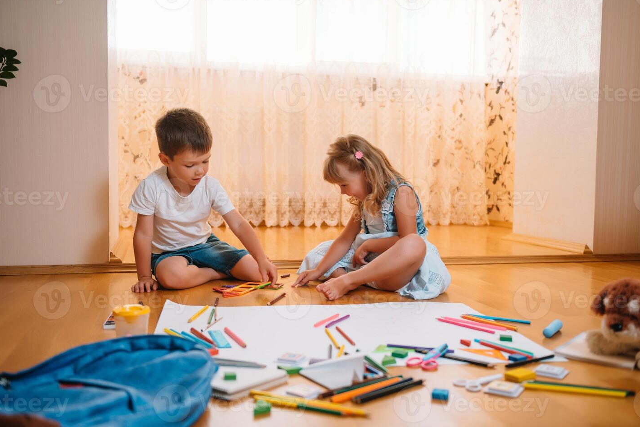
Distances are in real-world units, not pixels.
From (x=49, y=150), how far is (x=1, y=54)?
0.33 metres

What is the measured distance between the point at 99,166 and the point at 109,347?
1.17m

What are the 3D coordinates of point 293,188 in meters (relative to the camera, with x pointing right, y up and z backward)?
(-0.15, 0.14, -3.02)

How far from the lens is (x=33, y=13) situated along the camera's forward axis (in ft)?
5.83

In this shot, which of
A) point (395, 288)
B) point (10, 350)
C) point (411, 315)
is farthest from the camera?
point (395, 288)

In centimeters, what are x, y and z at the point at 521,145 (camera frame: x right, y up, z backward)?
(100, 34, -264)

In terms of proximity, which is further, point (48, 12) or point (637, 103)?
point (637, 103)

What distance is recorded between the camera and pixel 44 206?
1.83m

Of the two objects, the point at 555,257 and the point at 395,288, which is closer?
the point at 395,288

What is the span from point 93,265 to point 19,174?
0.39 m

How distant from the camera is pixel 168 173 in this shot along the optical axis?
1.67m

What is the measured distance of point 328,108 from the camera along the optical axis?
3.00 meters

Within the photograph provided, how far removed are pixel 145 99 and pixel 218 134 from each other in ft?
1.33

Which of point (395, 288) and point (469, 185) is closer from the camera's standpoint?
point (395, 288)

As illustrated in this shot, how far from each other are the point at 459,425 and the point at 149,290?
42.0 inches

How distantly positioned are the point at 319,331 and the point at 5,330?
0.67 meters

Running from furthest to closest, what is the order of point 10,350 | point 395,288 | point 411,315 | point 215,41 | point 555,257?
point 215,41 → point 555,257 → point 395,288 → point 411,315 → point 10,350

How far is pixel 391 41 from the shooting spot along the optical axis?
9.90ft

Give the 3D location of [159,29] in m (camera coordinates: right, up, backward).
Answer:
(-0.82, 0.94, -2.74)

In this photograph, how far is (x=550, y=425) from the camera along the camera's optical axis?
726 millimetres

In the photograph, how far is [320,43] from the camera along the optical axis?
116 inches

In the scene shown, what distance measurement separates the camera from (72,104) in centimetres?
181

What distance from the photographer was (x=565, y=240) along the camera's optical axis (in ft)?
7.67
